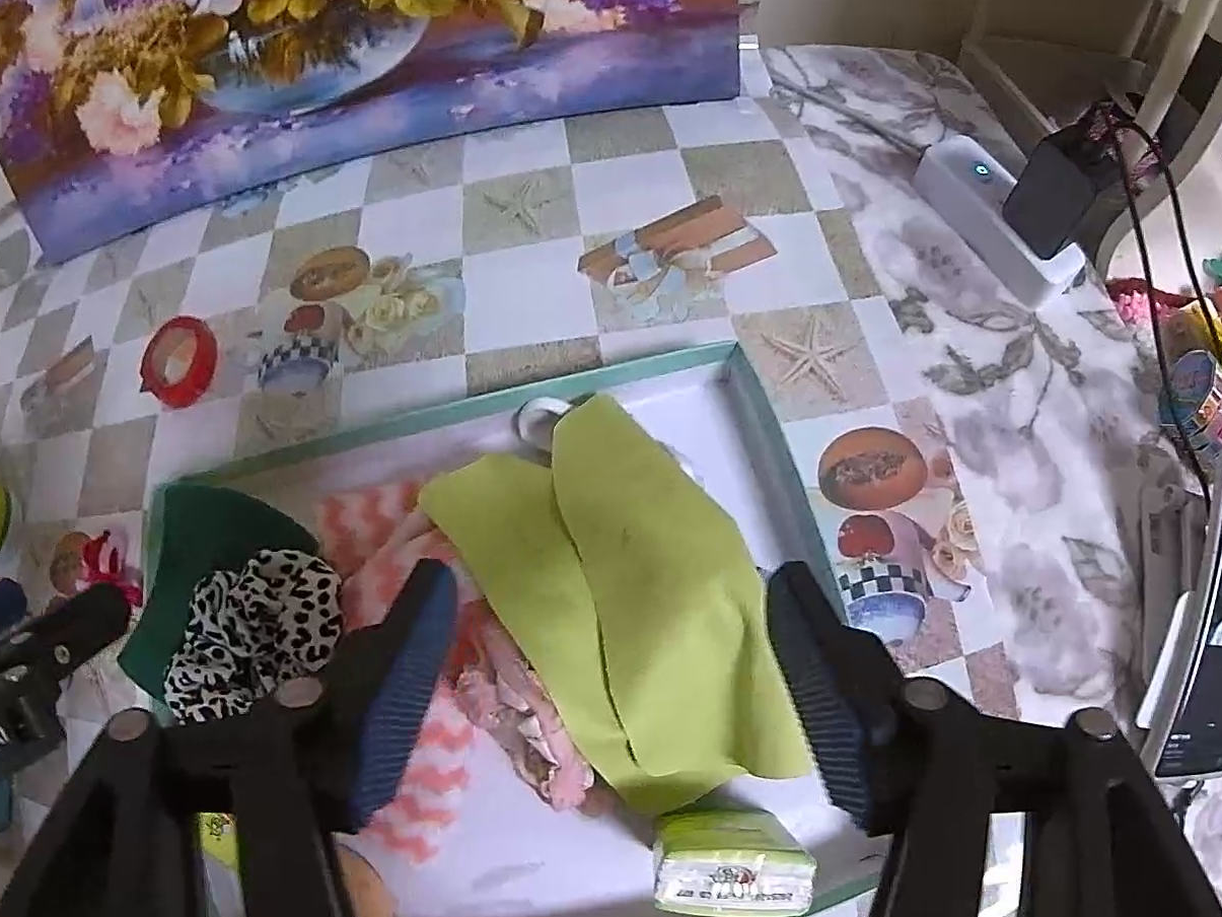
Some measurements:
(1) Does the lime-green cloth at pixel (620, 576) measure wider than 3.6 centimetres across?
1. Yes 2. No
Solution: 1
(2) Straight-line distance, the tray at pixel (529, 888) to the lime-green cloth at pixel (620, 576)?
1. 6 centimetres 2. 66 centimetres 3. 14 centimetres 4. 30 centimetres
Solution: 3
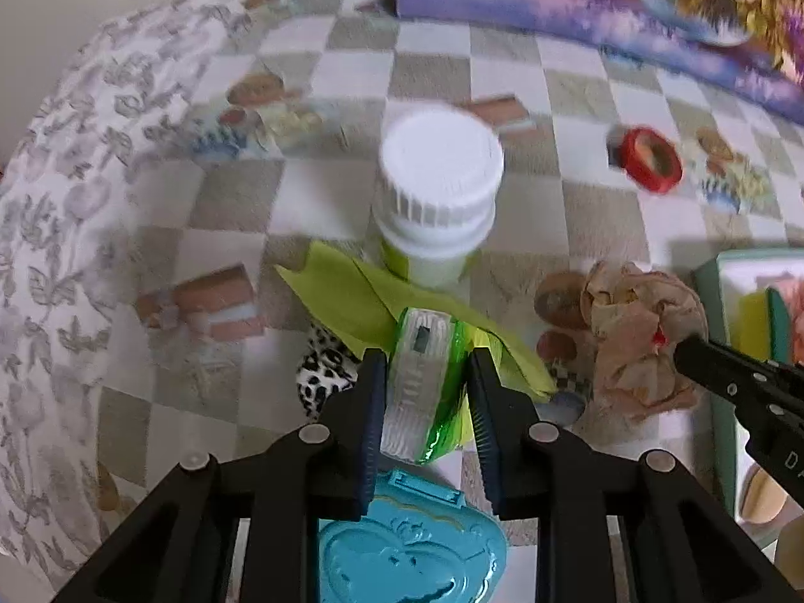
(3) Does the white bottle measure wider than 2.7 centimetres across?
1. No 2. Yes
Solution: 2
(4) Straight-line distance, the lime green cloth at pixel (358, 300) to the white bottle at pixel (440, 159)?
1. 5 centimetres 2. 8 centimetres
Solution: 2
